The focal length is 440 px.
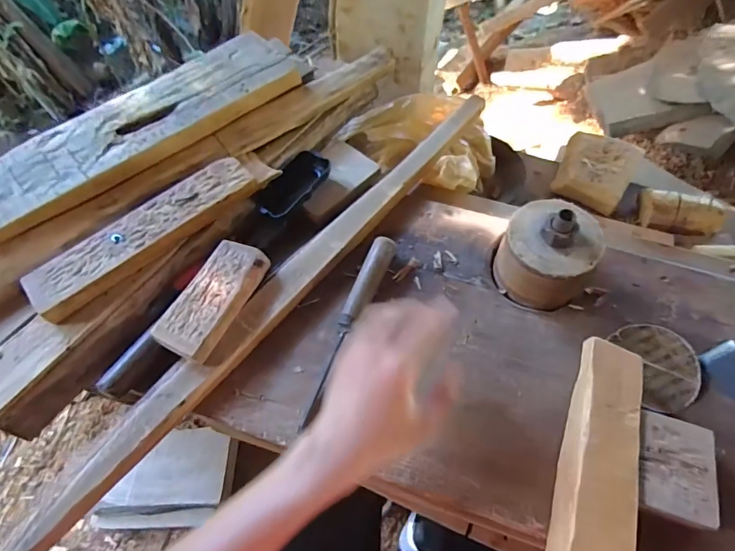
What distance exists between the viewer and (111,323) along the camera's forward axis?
1.588 feet

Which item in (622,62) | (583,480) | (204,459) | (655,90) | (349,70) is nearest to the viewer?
(583,480)

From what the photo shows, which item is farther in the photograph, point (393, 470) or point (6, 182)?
point (6, 182)

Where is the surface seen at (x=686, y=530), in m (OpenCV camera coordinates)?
(0.280, 0.224, 0.389)

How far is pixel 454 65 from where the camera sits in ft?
7.19

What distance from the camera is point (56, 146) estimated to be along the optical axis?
53.4 cm

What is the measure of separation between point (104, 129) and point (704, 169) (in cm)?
185.4

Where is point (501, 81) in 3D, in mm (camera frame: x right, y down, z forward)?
(585, -845, 1927)

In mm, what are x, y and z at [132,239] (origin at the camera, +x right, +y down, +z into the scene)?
(-265, -40, 497)

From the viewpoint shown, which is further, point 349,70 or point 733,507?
point 349,70

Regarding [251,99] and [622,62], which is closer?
[251,99]

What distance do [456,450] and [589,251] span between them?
0.808 ft

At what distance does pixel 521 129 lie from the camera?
1907 millimetres

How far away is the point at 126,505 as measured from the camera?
105.8 centimetres

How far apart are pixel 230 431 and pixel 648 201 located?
25.70 inches

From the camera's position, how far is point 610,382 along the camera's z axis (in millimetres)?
419

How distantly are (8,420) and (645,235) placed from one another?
80.9cm

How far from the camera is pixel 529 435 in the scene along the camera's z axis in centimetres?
43.8

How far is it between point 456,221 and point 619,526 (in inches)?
14.18

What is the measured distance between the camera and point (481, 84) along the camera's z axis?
2.21 meters

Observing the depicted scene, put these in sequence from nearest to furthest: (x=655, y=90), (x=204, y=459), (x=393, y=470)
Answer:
(x=393, y=470) → (x=204, y=459) → (x=655, y=90)

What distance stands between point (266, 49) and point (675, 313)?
2.001ft

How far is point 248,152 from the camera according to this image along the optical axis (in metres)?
0.58
